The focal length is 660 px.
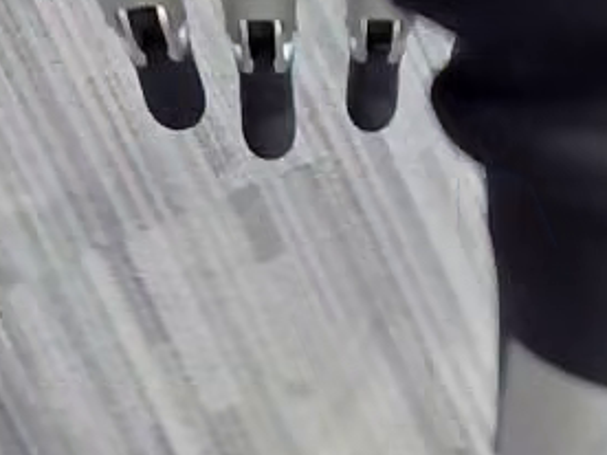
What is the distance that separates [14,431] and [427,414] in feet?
1.201

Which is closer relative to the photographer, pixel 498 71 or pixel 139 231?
pixel 498 71

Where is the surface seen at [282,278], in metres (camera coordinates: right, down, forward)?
(-0.018, 0.046, 0.615)

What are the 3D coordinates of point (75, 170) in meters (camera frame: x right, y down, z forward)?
(-0.187, -0.047, 0.564)

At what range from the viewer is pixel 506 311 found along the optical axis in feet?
0.197

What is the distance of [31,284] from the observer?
0.544 m

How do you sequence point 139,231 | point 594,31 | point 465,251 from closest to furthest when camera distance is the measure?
point 594,31, point 139,231, point 465,251

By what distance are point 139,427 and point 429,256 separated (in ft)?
1.041

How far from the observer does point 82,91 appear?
572 mm

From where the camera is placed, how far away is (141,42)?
0.145 m

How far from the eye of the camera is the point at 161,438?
1.852ft

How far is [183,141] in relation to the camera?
1.959 feet

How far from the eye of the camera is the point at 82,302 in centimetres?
55.5

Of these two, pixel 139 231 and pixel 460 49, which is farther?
pixel 139 231

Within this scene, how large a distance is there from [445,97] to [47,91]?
56.1 cm

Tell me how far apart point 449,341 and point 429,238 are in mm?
106

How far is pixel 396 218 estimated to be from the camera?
66.4 centimetres

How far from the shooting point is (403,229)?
26.15 inches

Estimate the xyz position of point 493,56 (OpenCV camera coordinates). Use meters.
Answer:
(0.014, -0.013, 0.049)

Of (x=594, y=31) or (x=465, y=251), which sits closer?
(x=594, y=31)

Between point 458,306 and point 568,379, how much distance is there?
638 mm

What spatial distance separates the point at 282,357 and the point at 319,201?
15.0cm

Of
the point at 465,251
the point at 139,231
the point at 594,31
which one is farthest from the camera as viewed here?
the point at 465,251
